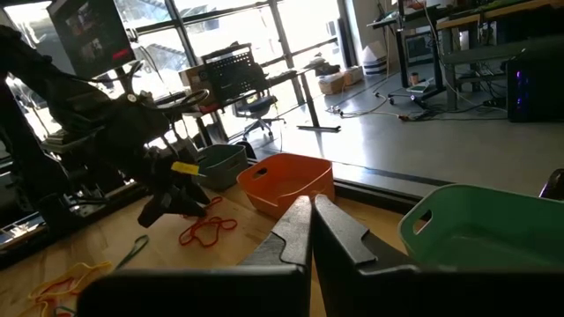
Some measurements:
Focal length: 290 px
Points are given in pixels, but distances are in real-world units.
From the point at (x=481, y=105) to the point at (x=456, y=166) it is 121 cm.
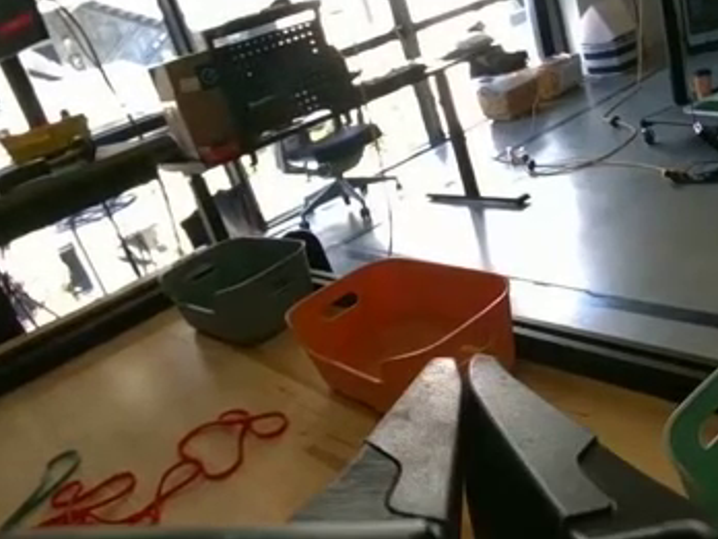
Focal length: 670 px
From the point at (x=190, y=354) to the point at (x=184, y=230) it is 241 cm.
